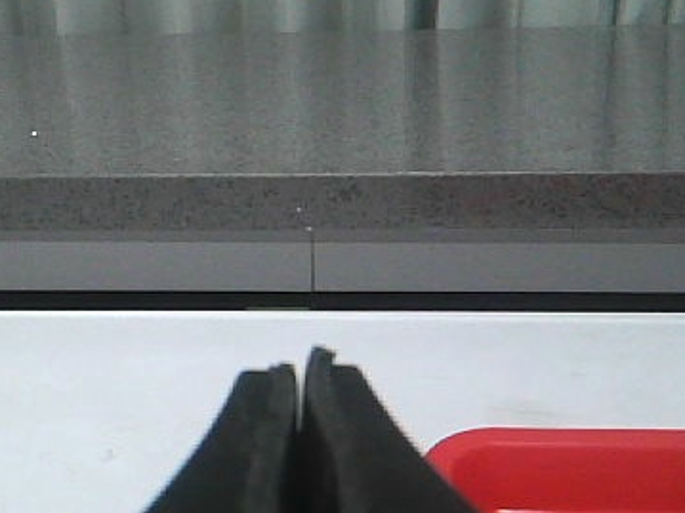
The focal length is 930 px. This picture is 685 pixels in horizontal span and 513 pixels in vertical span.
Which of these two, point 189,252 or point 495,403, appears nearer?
point 495,403

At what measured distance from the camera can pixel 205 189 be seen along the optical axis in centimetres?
61.9

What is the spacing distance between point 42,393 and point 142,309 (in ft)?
0.417

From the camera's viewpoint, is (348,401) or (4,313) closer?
(348,401)

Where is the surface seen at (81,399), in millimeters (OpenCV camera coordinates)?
(-152, 83, 542)

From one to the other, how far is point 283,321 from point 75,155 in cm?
19.5

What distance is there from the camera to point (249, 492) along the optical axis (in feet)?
0.282

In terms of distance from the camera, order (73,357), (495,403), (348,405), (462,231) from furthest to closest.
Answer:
(462,231) → (73,357) → (495,403) → (348,405)

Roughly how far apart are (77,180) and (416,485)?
0.568 meters

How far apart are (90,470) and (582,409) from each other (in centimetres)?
26.6

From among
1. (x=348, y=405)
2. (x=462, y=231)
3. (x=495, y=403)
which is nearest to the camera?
(x=348, y=405)

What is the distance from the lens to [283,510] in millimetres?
91

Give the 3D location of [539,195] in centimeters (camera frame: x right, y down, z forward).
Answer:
(12.7, -4.0, 61.1)

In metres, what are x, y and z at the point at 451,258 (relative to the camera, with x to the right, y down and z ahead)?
(0.073, 0.001, 0.637)

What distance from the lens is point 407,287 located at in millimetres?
649

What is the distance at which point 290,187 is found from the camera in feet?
2.022

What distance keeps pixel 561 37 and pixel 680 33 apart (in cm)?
13.5

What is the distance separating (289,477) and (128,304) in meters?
0.583

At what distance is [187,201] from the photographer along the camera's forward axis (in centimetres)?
62.3

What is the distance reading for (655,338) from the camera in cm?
60.4

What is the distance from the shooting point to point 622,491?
43.9 centimetres

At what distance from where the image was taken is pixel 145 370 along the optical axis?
0.572 metres

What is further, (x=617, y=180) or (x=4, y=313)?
(x=4, y=313)
